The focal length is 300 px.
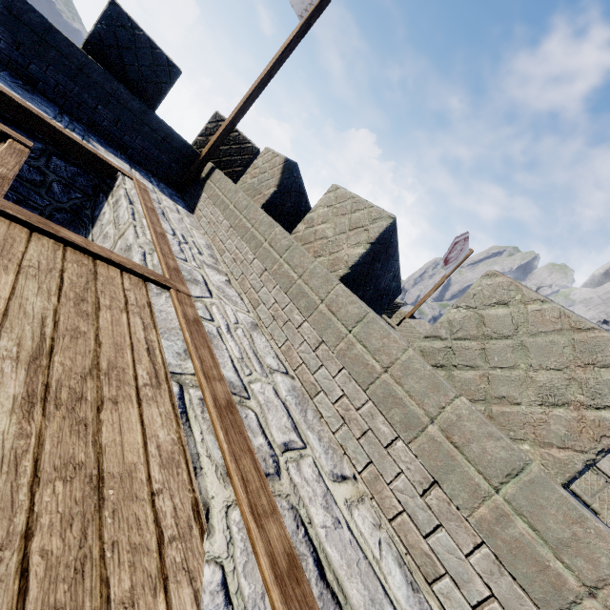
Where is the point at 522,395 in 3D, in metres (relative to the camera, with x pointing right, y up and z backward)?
(1.57, -0.65, -2.20)

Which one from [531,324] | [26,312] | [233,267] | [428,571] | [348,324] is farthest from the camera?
[233,267]

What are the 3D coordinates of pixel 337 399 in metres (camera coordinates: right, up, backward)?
(0.30, -0.86, -2.75)

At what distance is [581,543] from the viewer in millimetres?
1598

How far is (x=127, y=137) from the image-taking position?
602 cm

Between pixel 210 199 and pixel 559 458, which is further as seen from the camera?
pixel 210 199

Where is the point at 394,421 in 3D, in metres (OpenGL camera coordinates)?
(0.70, -0.91, -2.38)

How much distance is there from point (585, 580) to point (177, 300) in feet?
10.0

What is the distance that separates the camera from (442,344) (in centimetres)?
266

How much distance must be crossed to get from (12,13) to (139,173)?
255 cm

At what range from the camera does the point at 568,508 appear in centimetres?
167

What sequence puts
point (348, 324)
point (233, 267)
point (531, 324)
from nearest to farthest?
1. point (531, 324)
2. point (348, 324)
3. point (233, 267)

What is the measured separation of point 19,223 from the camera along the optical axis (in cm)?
192

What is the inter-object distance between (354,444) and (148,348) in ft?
5.74

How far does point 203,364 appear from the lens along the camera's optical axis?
207 cm

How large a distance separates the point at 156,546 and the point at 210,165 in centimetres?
704

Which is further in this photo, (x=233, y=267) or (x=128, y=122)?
(x=128, y=122)

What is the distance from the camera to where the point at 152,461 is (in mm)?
1288

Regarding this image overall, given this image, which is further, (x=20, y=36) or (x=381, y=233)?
(x=20, y=36)

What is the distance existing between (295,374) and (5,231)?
243cm

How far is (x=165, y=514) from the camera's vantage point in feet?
3.78

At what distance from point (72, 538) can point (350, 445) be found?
1.99 meters

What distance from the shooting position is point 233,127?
20.7 feet
